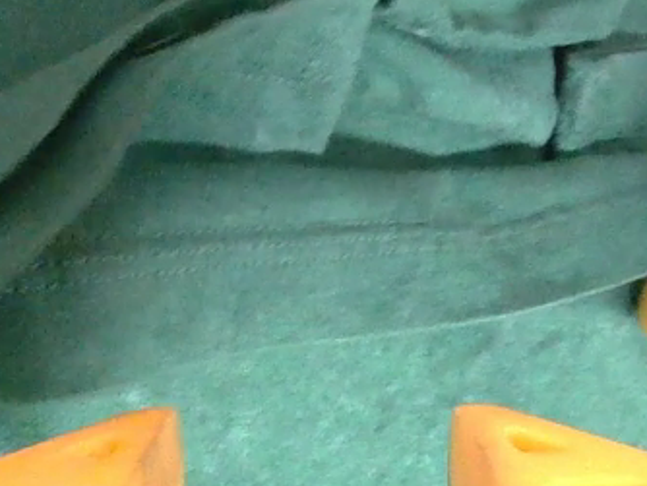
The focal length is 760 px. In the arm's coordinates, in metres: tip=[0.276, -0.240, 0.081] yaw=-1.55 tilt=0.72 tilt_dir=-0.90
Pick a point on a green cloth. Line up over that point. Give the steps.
Green cloth: pixel (264, 66)
Where the gripper would land: (180, 362)
Error right in the image: about 0.017 m
Error up in the image: about 0.050 m
Image right, in the arm's axes = (cos(yaw), sin(yaw)) = (cos(-1.55), sin(-1.55)) = (0.021, -1.000)
Image up, in the arm's axes = (-sin(yaw), cos(yaw)) = (1.000, 0.021)
Move = error right * image right + error up * image up = 0.017 * (0.021, -1.000) + 0.050 * (1.000, 0.021) = (0.050, -0.016) m
Goal = tip + move = (0.276, -0.240) + (0.050, -0.016) = (0.326, -0.256) m
Distance to move = sqrt(0.050^2 + (-0.016)^2) = 0.052 m
Lined up to begin with (within 0.02 m)? 0.052 >= 0.02, so no
